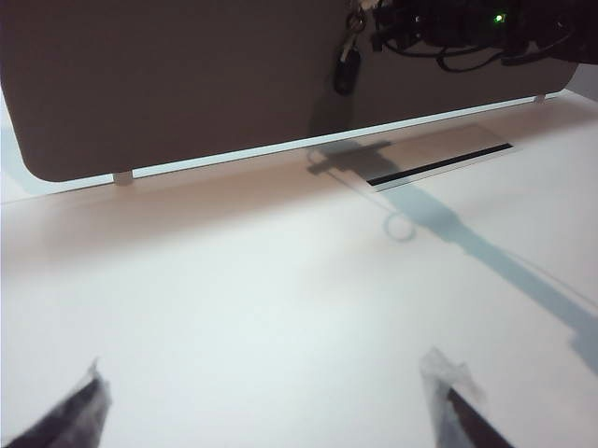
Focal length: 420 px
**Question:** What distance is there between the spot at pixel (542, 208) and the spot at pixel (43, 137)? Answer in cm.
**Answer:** ~67.8 centimeters

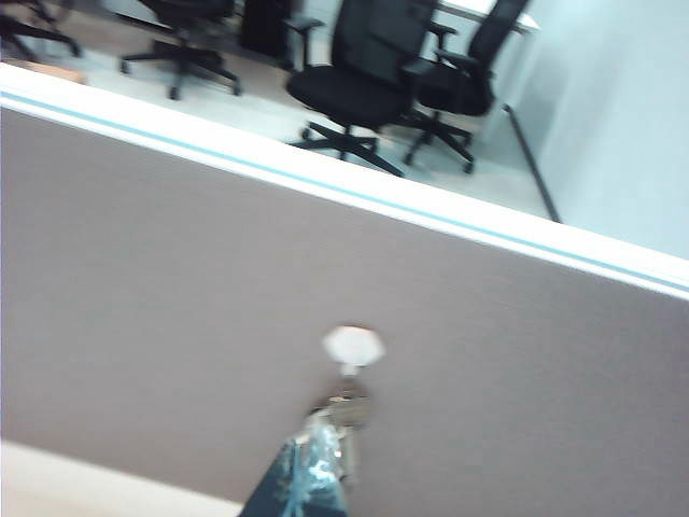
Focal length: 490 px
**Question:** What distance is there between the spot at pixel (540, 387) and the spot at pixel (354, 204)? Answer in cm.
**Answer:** ~15.8 centimeters

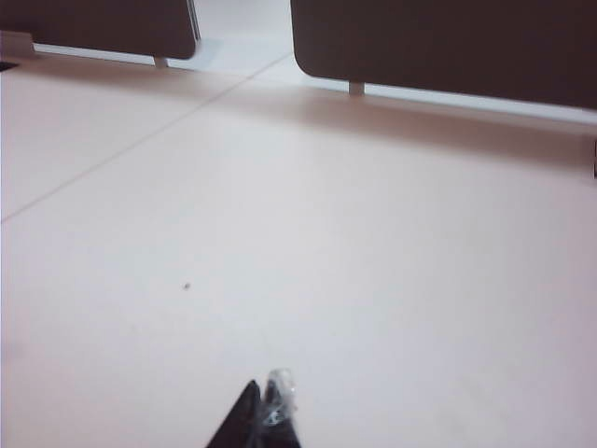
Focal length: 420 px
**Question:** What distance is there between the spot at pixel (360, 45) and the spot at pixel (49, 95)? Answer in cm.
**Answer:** ~52.5 centimeters

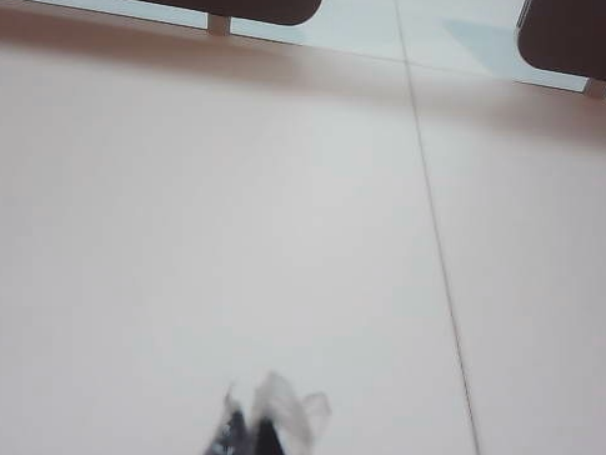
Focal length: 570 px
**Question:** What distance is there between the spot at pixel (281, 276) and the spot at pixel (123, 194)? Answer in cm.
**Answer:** ~11.8 centimeters

